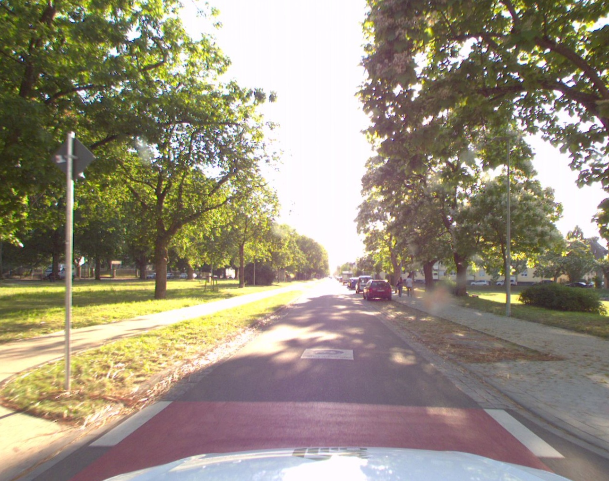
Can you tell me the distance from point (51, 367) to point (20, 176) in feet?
27.1

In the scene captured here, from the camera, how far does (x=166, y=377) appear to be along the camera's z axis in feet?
22.0

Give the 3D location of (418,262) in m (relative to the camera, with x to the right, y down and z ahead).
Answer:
(10.20, 2.02, 40.01)

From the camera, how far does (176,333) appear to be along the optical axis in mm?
10942

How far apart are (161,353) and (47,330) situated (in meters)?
3.94

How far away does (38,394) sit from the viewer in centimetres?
538

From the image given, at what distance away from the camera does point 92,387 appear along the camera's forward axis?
226 inches

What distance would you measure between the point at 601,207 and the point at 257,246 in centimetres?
3538

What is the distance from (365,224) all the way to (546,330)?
50.6 metres

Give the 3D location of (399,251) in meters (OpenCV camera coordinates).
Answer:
(8.80, 1.08, 41.55)

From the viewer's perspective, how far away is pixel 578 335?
11.6 metres

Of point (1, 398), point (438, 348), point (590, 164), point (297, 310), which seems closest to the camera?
point (1, 398)

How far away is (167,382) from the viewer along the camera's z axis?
6484 mm

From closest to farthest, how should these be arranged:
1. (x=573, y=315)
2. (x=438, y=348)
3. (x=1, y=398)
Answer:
1. (x=1, y=398)
2. (x=438, y=348)
3. (x=573, y=315)

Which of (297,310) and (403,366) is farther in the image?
(297,310)

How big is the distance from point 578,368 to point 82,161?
8.04 meters

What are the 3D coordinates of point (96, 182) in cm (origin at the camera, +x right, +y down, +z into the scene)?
(-766, -206, 1751)

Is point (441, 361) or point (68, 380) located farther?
point (441, 361)

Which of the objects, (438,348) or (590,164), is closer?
(438,348)

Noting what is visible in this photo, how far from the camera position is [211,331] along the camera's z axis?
11440 mm

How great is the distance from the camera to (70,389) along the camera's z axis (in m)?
5.60

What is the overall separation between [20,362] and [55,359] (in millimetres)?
465

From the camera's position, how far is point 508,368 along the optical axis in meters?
7.41
